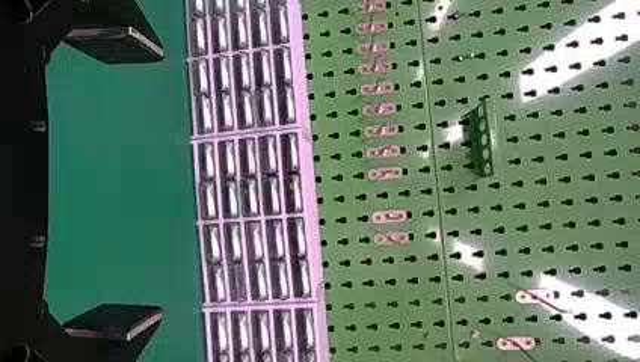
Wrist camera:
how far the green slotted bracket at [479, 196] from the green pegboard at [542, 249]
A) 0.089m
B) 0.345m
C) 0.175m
C

